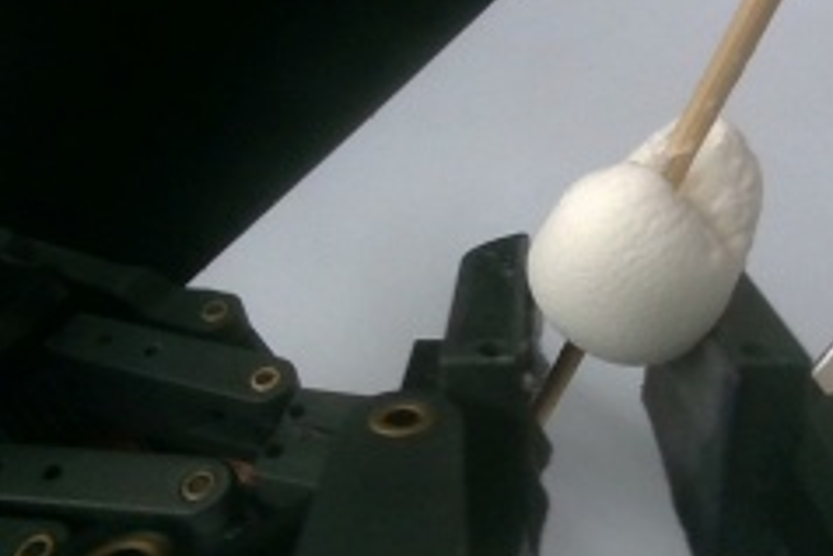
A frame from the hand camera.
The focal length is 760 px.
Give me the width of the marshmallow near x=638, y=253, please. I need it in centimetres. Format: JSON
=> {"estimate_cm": 2.7}
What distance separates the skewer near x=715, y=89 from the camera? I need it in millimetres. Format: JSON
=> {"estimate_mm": 75}
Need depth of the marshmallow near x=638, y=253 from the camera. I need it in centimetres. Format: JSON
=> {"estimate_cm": 7.6}
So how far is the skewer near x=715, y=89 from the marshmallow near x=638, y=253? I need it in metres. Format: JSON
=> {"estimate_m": 0.018}
